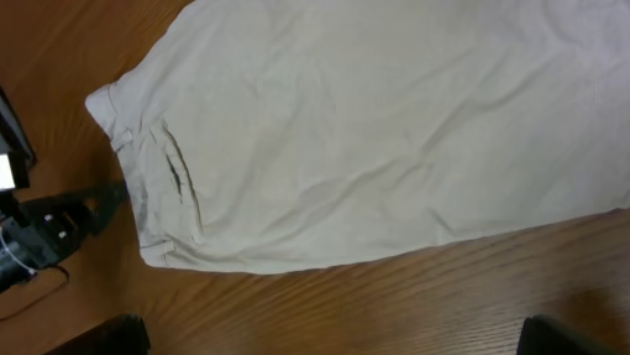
Q1. Say the depth of the spot at (214, 132).
A1. Maybe 16.9 inches.

Q2. Does the spot at (378, 281) fall at a range of less than 9.9 inches from the camera? Return a boolean.
A2. False

Q3. distance from camera to the spot at (334, 11)?
A3. The depth is 13.9 inches.

Q4. Depth to the spot at (342, 17), please.
A4. Maybe 13.8 inches.

Q5. What distance is the spot at (63, 283) from the camera at?
A5. About 25.7 inches from the camera.

Q6. Tell me the distance between the camera and the spot at (287, 40).
A6. Roughly 14.9 inches.

